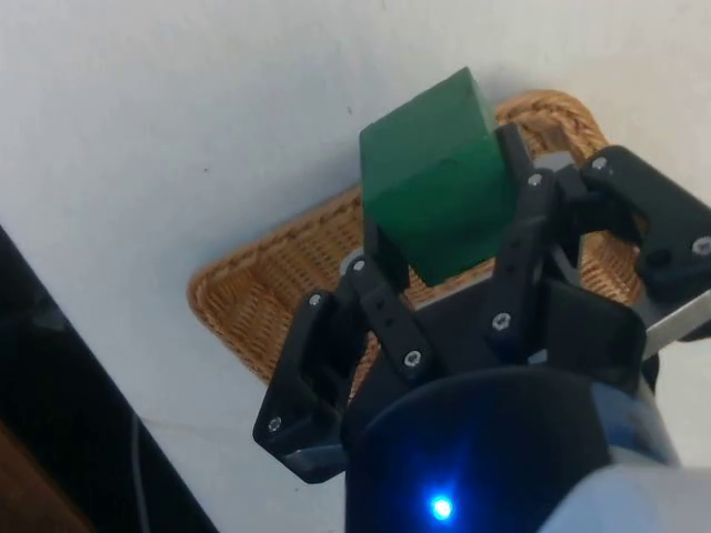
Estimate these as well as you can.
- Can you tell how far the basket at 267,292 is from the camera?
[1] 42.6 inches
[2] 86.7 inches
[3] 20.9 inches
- 3
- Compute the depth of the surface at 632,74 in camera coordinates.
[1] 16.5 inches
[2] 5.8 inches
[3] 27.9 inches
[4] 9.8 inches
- 1
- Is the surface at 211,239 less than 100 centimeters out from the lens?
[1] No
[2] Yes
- 2
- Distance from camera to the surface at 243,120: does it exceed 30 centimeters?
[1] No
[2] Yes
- 2
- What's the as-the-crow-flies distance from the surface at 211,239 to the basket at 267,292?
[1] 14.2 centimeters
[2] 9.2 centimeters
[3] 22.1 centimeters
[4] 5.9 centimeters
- 4
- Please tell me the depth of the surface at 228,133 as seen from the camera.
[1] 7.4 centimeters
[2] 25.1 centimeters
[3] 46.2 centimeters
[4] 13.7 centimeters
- 3
